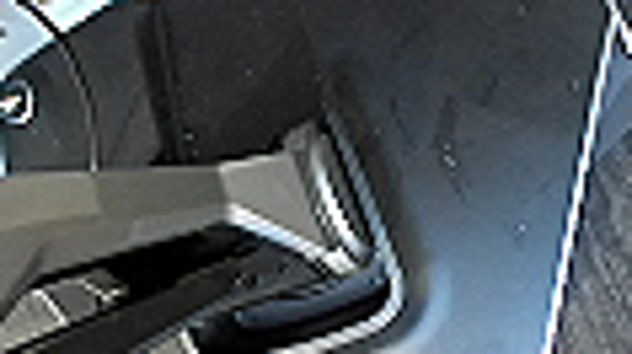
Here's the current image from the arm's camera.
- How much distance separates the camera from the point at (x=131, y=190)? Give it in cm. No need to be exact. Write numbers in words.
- Twenty centimetres
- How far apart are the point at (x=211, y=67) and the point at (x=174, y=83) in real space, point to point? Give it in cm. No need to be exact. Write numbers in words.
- Five centimetres
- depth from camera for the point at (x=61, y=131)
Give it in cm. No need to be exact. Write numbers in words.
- Fifty-five centimetres
